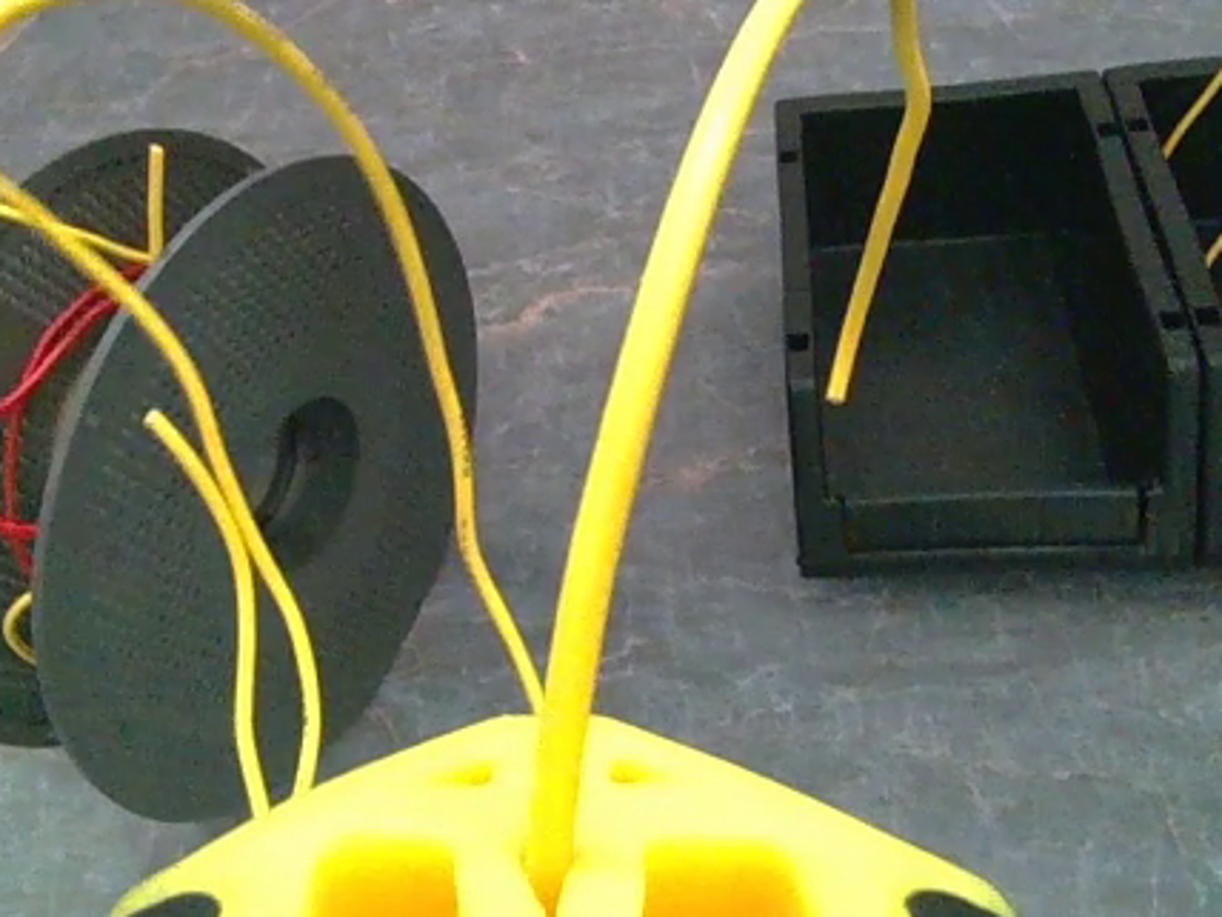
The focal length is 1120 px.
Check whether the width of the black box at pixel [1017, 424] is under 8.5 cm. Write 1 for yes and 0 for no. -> 0
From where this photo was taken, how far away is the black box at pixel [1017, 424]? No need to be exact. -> About 41 cm
